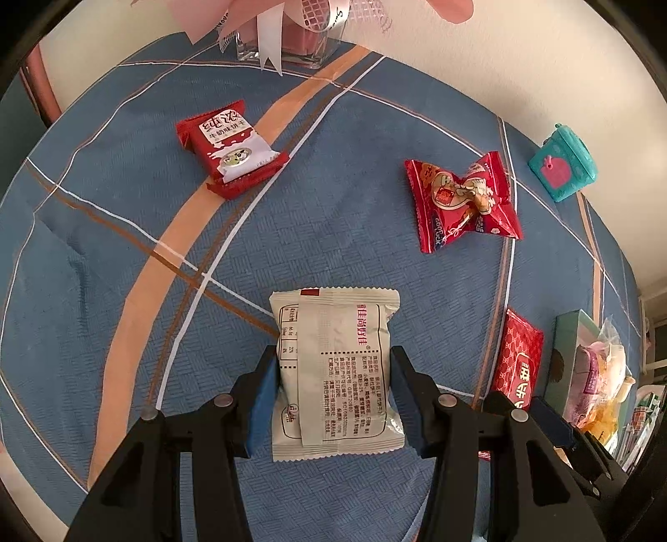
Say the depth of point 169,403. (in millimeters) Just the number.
112
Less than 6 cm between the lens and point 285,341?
No
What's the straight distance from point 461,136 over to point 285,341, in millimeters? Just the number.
264
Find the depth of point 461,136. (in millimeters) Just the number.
213
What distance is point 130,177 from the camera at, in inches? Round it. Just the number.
6
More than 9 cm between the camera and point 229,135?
Yes
